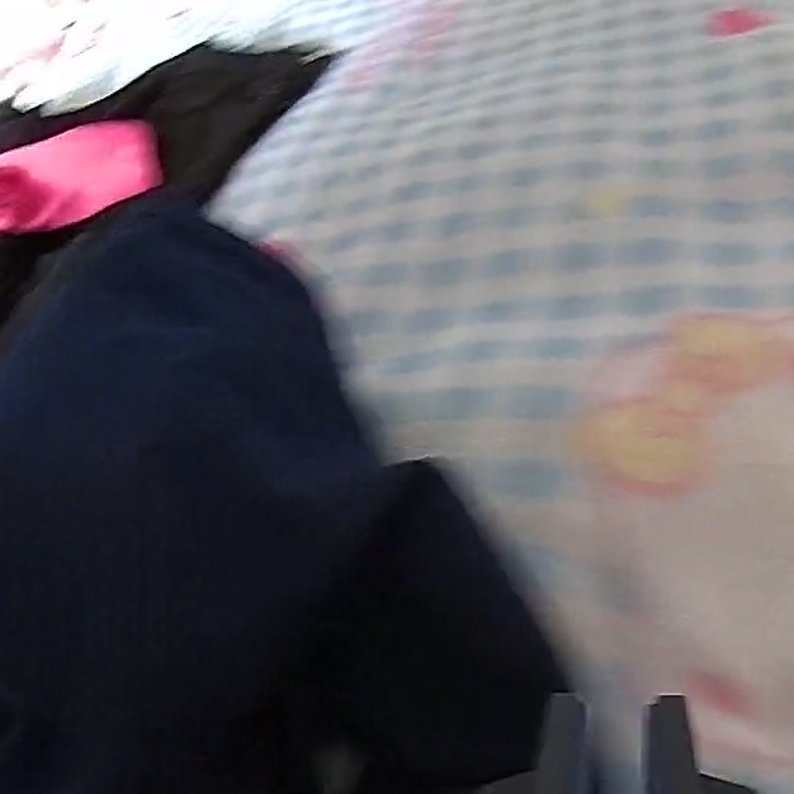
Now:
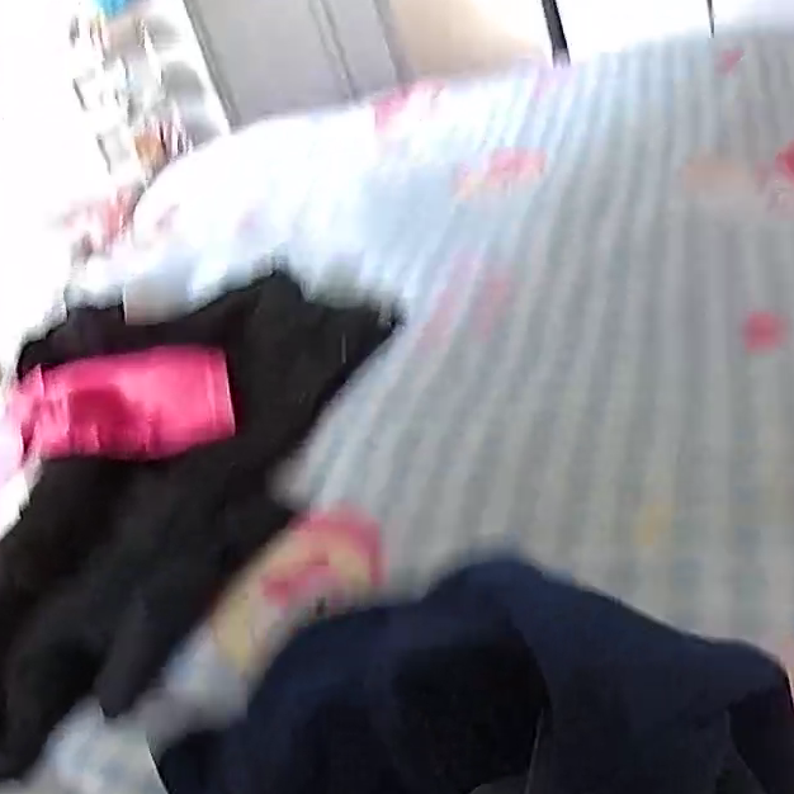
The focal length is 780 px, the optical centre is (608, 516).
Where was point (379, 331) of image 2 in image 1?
[309, 71]
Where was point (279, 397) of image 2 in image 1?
[202, 149]
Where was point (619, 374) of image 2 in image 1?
[574, 70]
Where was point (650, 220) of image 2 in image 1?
out of view
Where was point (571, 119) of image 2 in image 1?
out of view
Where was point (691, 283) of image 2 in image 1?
out of view
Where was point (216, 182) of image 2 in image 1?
out of view
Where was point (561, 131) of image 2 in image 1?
out of view
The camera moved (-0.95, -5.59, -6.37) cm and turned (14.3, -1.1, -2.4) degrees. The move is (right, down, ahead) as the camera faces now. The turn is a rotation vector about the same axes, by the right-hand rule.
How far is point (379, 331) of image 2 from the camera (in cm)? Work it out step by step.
Same point in image 1: (309, 71)
Lens distortion: too large to triangulate
Depth: about 61.6 cm
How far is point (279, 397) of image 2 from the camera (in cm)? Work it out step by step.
Same point in image 1: (202, 149)
Lens distortion: too large to triangulate
Depth: about 56.5 cm
